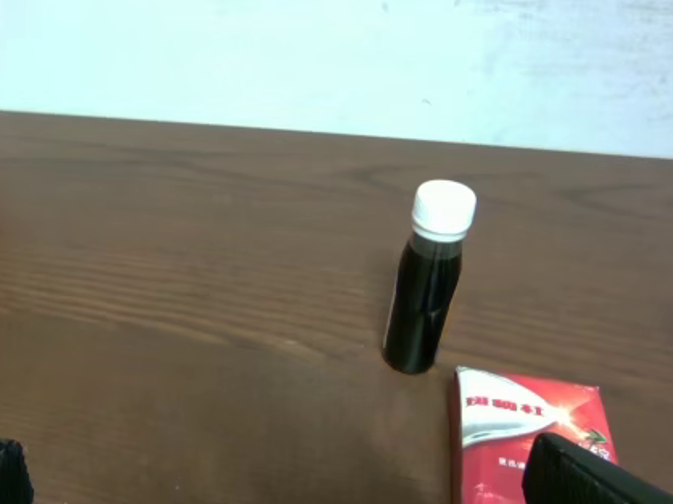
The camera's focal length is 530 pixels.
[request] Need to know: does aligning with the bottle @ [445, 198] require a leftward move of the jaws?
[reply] No
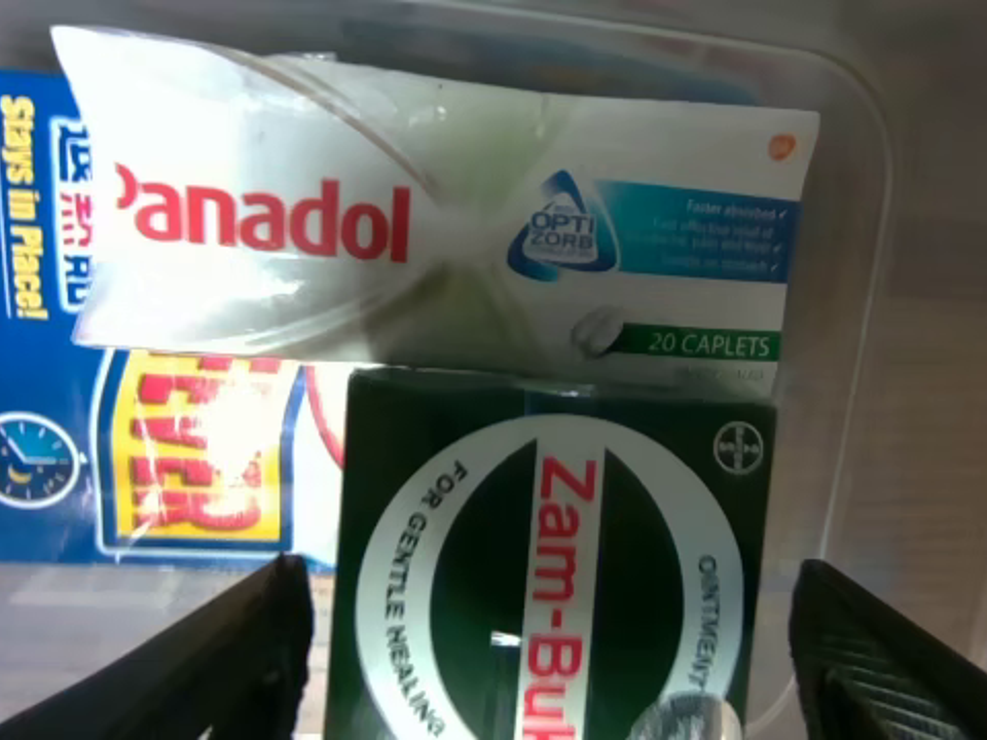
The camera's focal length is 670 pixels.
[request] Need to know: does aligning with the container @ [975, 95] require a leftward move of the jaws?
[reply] No
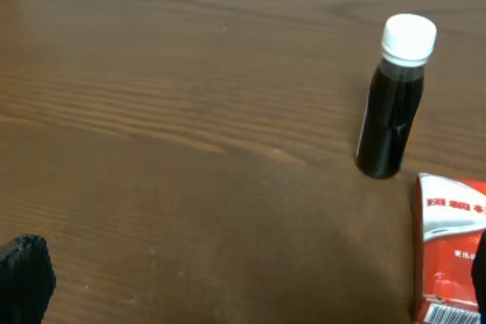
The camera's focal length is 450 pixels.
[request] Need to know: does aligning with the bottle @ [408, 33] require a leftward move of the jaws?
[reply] No
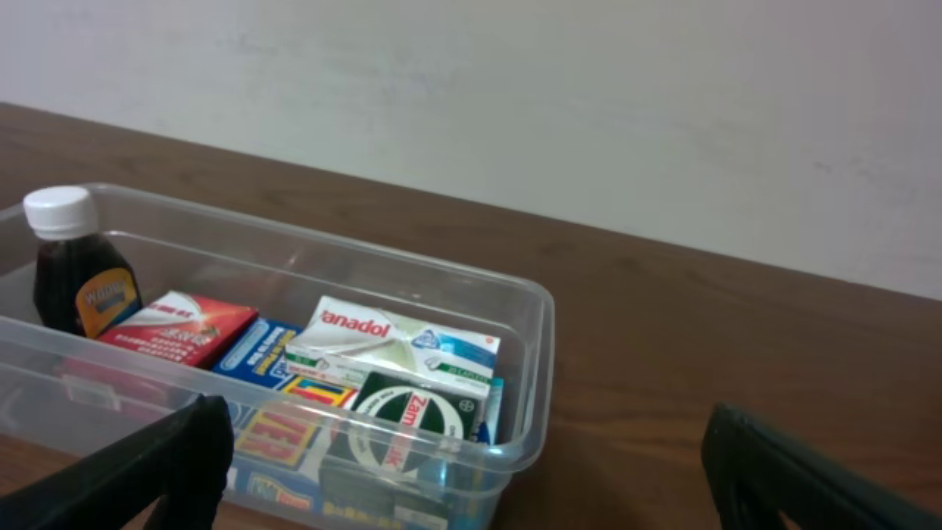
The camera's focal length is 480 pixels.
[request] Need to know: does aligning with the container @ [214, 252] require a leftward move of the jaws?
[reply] Yes
